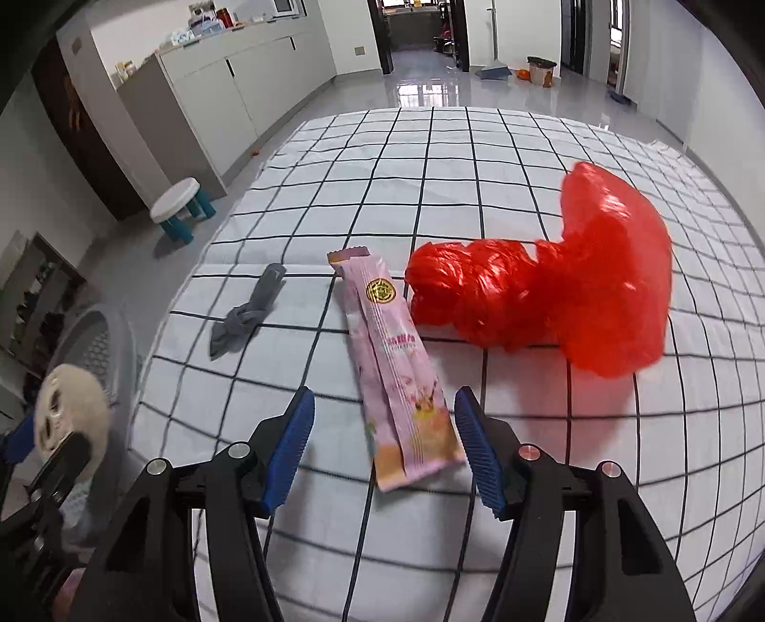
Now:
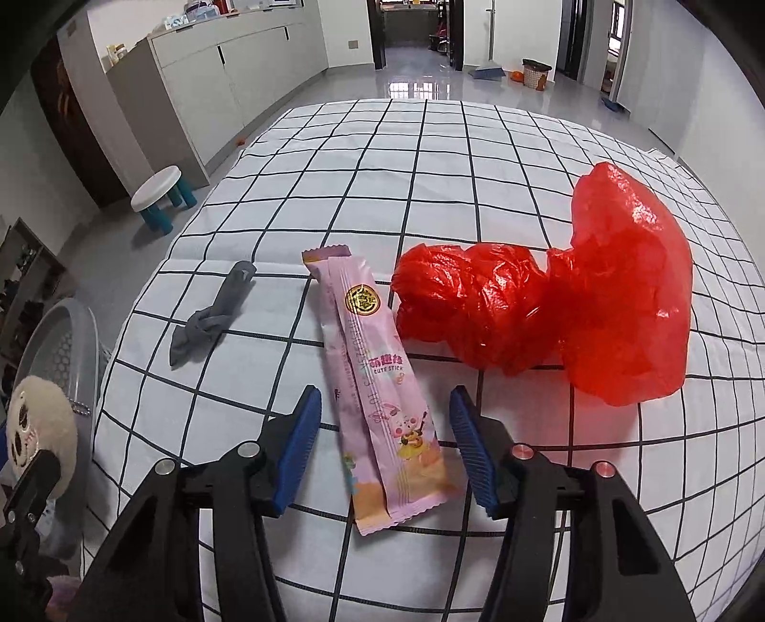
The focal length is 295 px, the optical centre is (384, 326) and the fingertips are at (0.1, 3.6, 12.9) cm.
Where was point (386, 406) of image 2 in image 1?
[402, 377]
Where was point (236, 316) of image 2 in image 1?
[269, 310]
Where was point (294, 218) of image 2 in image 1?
[317, 224]
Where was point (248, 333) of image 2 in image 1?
[281, 325]
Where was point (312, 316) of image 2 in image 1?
[338, 308]
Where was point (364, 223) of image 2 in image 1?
[380, 227]
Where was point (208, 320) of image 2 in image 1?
[245, 315]
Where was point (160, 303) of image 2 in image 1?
[197, 303]
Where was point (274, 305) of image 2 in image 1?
[304, 300]
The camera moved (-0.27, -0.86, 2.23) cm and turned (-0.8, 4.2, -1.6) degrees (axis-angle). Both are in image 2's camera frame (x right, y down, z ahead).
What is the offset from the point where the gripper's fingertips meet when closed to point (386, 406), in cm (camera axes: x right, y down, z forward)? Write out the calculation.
Same point in image 1: (402, 377)
Lens distortion: small
Corrected for the turn = (402, 377) rotated by (0.8, -4.2, 1.6) degrees = (379, 373)
Parallax in y = 373 − 406 = -33 px
Pixels from centre = 373 − 326 = 47 px
Depth = (focal length × move down − pixels from centre × move ahead) / parallax = (295 × (-0.86) − 47 × 2.23) / (-33) = (-253.7 − 104.81) / (-33) = -358.51 / (-33) = 10.9 cm
Right of the camera = (x − centre x) × depth / focal length = (386 − 384) × 10.9 / 295 = 0.1 cm
Down from the camera = (y − centre y) × depth / focal length = (406 − 326) × 10.9 / 295 = 3.0 cm
From the fingertips = (right, down, depth) − fingertips = (0.1, 3.0, 10.9) − (0.1, 3.6, 12.9) = (0.0, -0.6, -2.0) cm
Between the fingers? maybe
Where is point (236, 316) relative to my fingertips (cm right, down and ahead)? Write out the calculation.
Same point in image 1: (269, 310)
Lens distortion: small
Corrected for the turn = (269, 310) rotated by (0.8, -4.2, 1.6) degrees = (244, 302)
Parallax in y = 302 − 316 = -14 px
Pixels from centre = 302 − 326 = -24 px
Depth = (focal length × move down − pixels from centre × move ahead) / parallax = (295 × (-0.86) − (-24) × 2.23) / (-14) = (-253.7 − (-53.52)) / (-14) = -200.18 / (-14) = 14.3 cm
Right of the camera ≈ -7.9 cm
Down from the camera ≈ -0.6 cm
From the fingertips = (right, down, depth) − fingertips = (-7.9, -0.6, 14.3) − (0.1, 3.6, 12.9) = (-8.0, -4.2, 1.4) cm
Between the fingers? no
